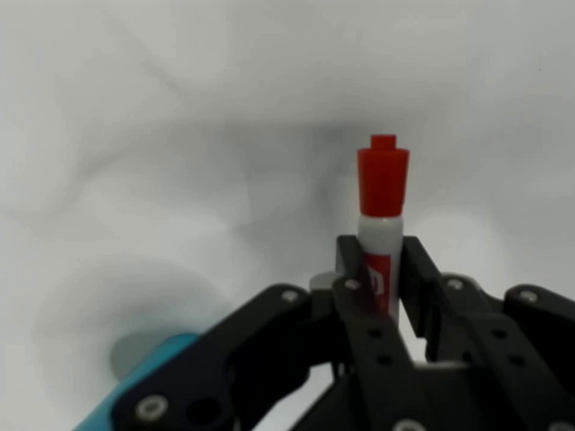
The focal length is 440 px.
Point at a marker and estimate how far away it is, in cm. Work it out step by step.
Pixel: (382, 159)
Edges: (358, 225), (402, 228)
Apparent size = sqrt((402 - 358)^2 + (228 - 225)^2) = 44 px
Physical size: about 1.6 cm
Depth = focal length * physical size / apparent size = 440 * 1.6 / 44 = 16.0 cm
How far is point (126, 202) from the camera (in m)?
0.27
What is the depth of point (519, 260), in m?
0.26
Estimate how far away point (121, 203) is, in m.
0.27
